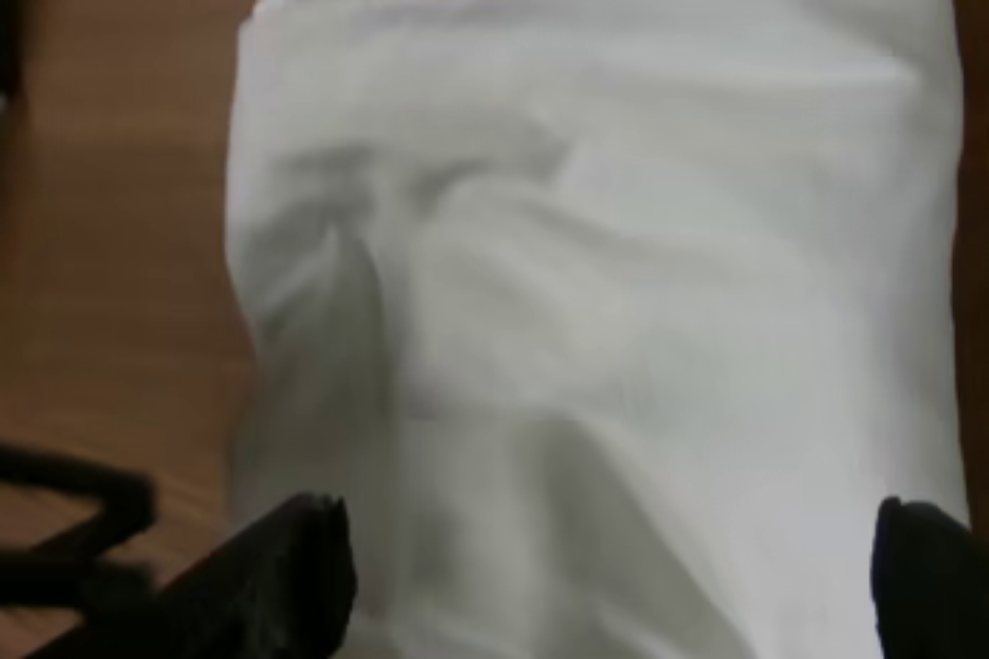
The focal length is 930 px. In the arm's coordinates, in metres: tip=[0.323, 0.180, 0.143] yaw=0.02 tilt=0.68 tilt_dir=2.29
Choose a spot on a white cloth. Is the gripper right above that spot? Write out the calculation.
White cloth: pixel (592, 160)
Spot straight below the gripper: (865, 401)
Offset right in the picture ≈ -0.070 m
Offset up in the picture ≈ 0.057 m
Picture right, in the arm's axes = (cos(yaw), sin(yaw)) = (cos(0.02), sin(0.02)) = (1.000, 0.020)
Picture up, in the arm's axes = (-sin(yaw), cos(yaw)) = (-0.020, 1.000)
Move = offset right · picture right + offset up · picture up = -0.070 · (1.000, 0.020) + 0.057 · (-0.020, 1.000) = (-0.071, 0.056) m
New position = tip + move = (0.323, 0.180) + (-0.071, 0.056) = (0.252, 0.236) m
Length of the move = √((-0.071)² + 0.056²) = 0.090 m
Lined up (within 0.02 m)? 0.090 ≥ 0.02, so no
